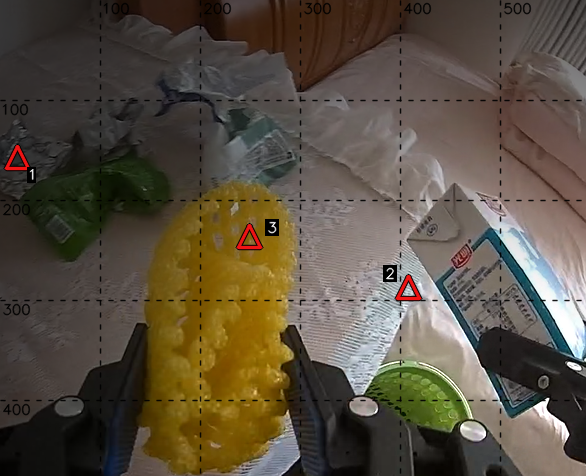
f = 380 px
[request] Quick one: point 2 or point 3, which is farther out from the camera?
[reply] point 2
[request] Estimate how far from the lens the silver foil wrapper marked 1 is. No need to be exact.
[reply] roughly 10 in
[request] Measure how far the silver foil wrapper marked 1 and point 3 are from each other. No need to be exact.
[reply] roughly 11 in
